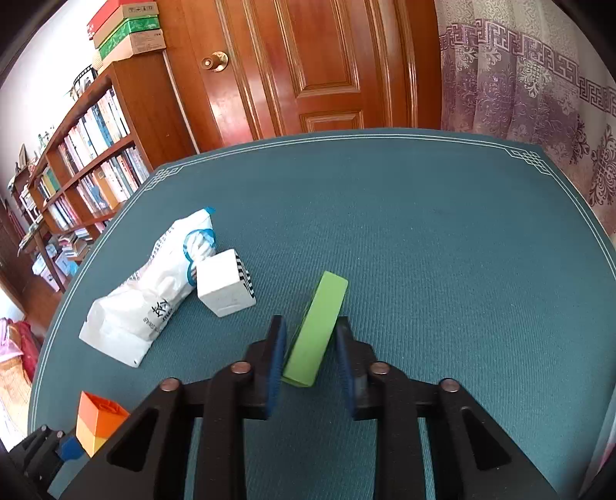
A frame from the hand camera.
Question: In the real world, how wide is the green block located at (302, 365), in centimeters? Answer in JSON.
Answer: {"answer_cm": 1.5}

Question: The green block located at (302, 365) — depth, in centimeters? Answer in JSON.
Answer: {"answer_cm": 10.1}

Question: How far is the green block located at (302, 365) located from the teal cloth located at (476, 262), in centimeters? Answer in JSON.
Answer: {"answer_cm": 14.1}

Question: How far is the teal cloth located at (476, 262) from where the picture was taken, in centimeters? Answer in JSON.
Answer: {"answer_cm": 14.4}

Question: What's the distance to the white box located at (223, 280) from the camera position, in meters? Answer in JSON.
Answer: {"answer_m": 0.139}

